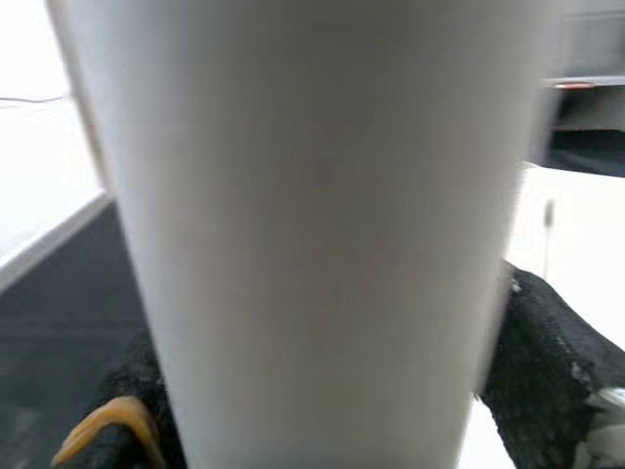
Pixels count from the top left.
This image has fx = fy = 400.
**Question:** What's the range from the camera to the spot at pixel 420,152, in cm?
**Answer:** 4.2 cm.

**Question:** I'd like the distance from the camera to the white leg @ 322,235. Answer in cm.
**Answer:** 4.5 cm.

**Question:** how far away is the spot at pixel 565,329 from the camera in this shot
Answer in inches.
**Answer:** 2.4 in.

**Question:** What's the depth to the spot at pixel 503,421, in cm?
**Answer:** 6.8 cm.

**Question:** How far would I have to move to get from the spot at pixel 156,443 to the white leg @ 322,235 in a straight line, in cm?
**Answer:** 4.2 cm.

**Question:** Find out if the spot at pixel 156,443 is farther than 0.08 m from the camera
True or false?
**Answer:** False.

